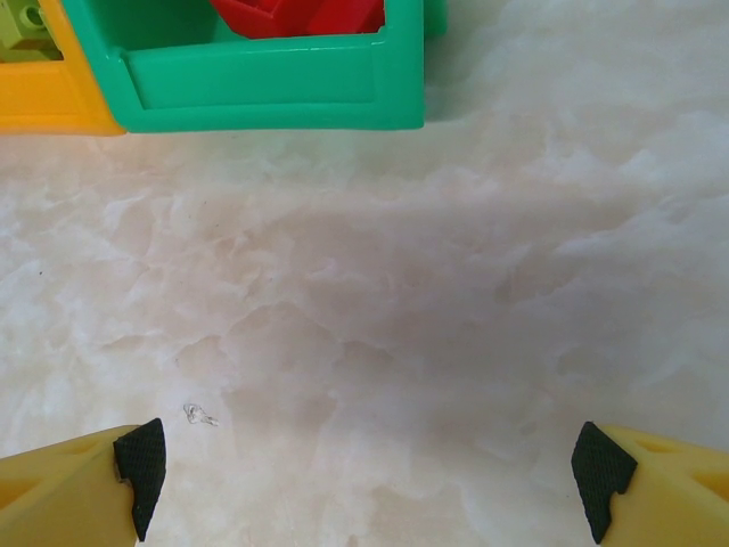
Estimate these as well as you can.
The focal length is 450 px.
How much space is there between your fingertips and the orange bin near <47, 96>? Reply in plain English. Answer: Something like 191 mm.
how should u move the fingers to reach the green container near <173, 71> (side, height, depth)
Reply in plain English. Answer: It needs 67 mm to the left, 70 mm up and 104 mm forward.
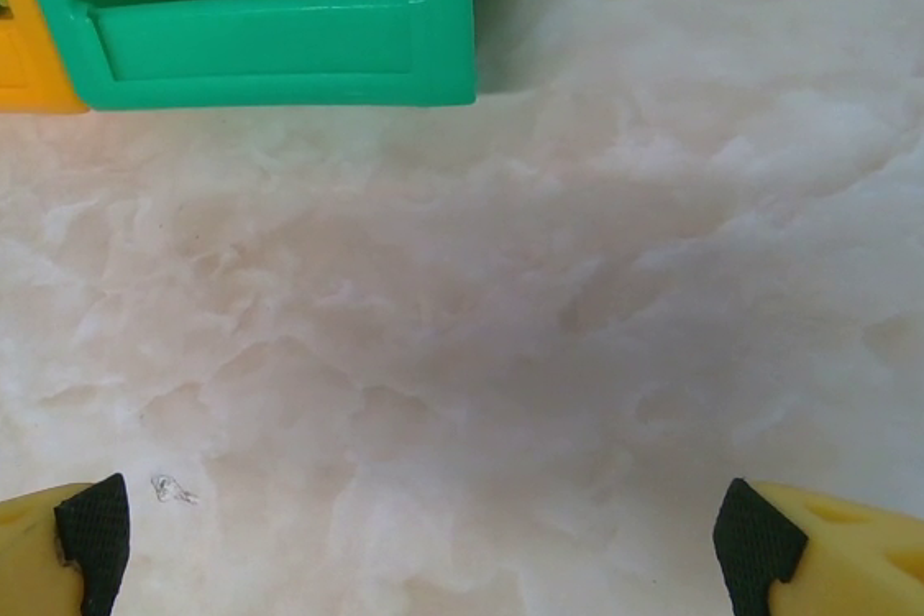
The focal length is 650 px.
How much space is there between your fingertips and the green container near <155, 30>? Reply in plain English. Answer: Something like 148 mm.
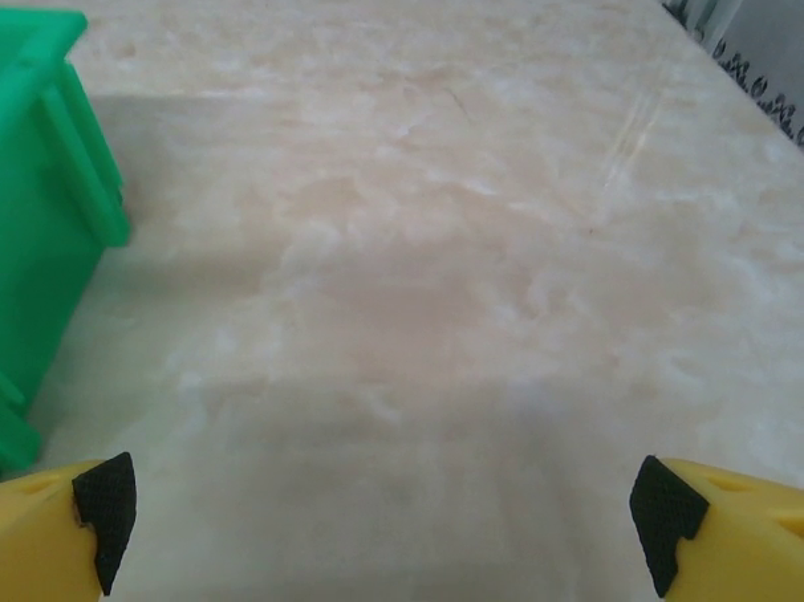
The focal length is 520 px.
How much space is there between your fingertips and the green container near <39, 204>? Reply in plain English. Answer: Something like 142 mm.
